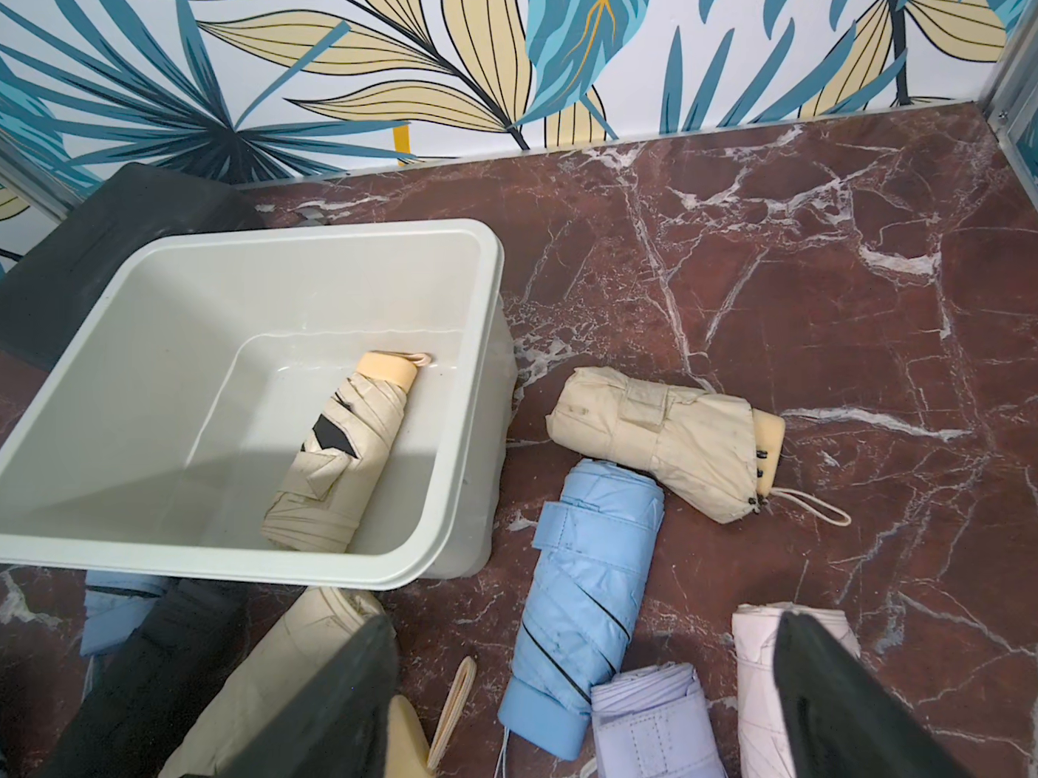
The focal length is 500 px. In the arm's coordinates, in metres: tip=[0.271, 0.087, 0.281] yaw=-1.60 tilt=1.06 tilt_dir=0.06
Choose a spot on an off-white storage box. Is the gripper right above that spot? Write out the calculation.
Off-white storage box: pixel (196, 567)
Going straight down, the gripper lands at: (647, 690)
Gap right in the image ≈ -0.215 m
Gap up in the image ≈ 0.043 m
Image right, in the arm's axes = (cos(yaw), sin(yaw)) = (cos(-1.60), sin(-1.60)) = (-0.029, -1.000)
Image up, in the arm's axes = (-sin(yaw), cos(yaw)) = (1.000, -0.029)
Move = gap right × image right + gap up × image up = -0.215 × (-0.029, -1.000) + 0.043 × (1.000, -0.029) = (0.049, 0.214) m
Target = tip + move = (0.271, 0.087) + (0.049, 0.214) = (0.320, 0.301) m
Distance to move = √(0.049² + 0.214²) = 0.220 m
Lined up (within 0.02 m)? 0.220 ≥ 0.02, so no
